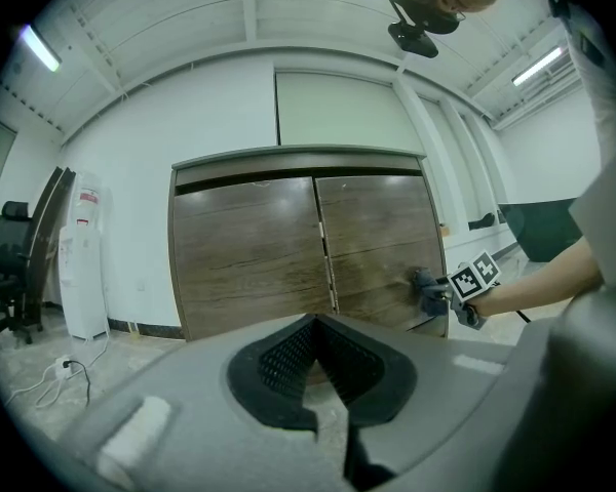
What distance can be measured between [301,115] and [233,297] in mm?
1448

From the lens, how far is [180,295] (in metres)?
0.302

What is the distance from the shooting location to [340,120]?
43.82 inches

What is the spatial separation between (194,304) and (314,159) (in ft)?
1.522

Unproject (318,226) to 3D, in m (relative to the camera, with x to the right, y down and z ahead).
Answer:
(0.025, -0.047, 0.360)

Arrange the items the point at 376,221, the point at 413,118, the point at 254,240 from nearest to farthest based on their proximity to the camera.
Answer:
the point at 254,240 → the point at 376,221 → the point at 413,118

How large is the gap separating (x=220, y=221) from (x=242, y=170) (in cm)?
13.7

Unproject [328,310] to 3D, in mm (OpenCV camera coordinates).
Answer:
(46, 151, 348)

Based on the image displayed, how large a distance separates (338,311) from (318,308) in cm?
4.8

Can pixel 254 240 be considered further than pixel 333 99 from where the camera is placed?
No

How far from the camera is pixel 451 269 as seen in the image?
0.994 meters

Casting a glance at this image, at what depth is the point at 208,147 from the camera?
84.9 cm

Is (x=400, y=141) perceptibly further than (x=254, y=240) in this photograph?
Yes

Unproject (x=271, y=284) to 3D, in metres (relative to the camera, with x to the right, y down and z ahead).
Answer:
(-0.081, 0.086, 0.336)

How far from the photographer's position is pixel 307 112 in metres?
1.083

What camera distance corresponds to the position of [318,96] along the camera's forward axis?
1.116m

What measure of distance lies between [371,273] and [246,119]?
4.228ft

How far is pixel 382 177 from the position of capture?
388mm

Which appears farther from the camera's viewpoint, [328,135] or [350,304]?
[328,135]

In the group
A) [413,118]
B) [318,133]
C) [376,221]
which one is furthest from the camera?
[413,118]

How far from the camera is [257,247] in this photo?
0.337 m

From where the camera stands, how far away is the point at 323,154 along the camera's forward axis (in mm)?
369

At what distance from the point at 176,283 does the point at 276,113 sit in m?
1.368
